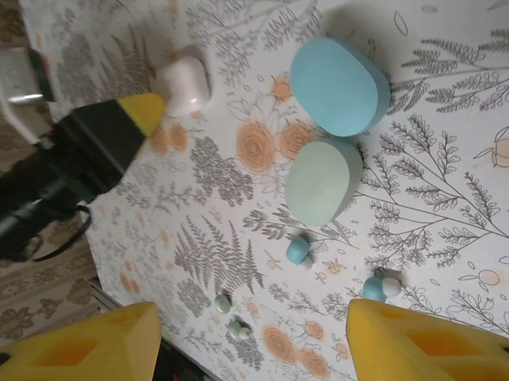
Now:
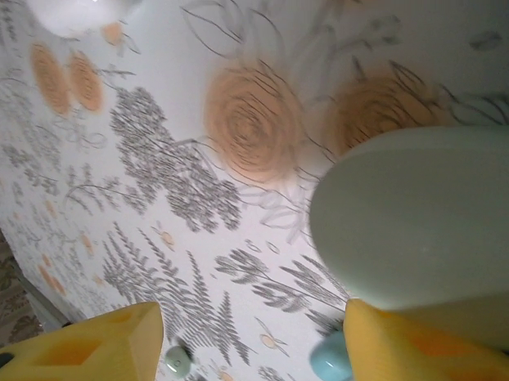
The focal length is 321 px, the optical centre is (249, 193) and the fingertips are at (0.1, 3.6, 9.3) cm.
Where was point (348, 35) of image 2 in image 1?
[282, 111]
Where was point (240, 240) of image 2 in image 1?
[254, 204]
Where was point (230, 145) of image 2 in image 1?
[247, 157]
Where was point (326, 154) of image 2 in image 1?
[282, 154]
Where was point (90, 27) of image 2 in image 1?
[185, 112]
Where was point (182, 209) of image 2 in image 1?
[226, 195]
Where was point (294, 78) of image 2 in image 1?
[268, 127]
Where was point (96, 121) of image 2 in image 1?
[182, 156]
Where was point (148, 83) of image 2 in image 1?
[211, 134]
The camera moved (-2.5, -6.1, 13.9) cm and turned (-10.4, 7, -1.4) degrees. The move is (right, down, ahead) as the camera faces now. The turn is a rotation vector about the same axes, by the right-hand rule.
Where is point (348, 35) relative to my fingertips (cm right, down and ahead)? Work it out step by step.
Match in image 1: (282, 111)
Lens distortion: small
Corrected for the turn = (282, 111) rotated by (10.4, -7, 1.4) degrees = (246, 46)
Disparity in x = 246 - 348 = -102 px
Pixels from centre = 246 - 249 = -3 px
Depth = (focal length * move right - pixels from centre * move ahead) / disparity = (321 * (-2.5) - (-3) * 13.9) / (-102) = (-802.5 - (-41.7)) / (-102) = -760.8 / (-102) = 7.5 cm
Right of the camera = (x - centre x) * depth / focal length = (348 - 249) * 7.5 / 321 = 2.3 cm
Down from the camera = (y - centre y) * depth / focal length = (35 - 193) * 7.5 / 321 = -3.7 cm
Offset = (right, down, depth) - fingertips = (2.3, -3.7, 7.5) - (0.1, 3.6, 9.3) = (2.2, -7.3, -1.8) cm
Between the fingers? no
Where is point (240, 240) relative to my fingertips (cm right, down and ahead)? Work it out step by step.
Match in image 1: (254, 204)
Lens distortion: small
Corrected for the turn = (254, 204) rotated by (10.4, -7, 1.4) degrees = (215, 145)
Disparity in y = 145 - 240 = -95 px
Pixels from centre = 145 - 193 = -48 px
Depth = (focal length * move down - pixels from centre * move ahead) / disparity = (321 * (-6.1) - (-48) * 13.9) / (-95) = (-1958.1 - (-667.2)) / (-95) = -1290.9 / (-95) = 13.6 cm
Right of the camera = (x - centre x) * depth / focal length = (240 - 249) * 13.6 / 321 = -0.4 cm
Down from the camera = (y - centre y) * depth / focal length = (240 - 193) * 13.6 / 321 = 2.0 cm
Offset = (right, down, depth) - fingertips = (-0.4, 2.0, 13.6) - (0.1, 3.6, 9.3) = (-0.5, -1.6, 4.3) cm
Between the fingers? no
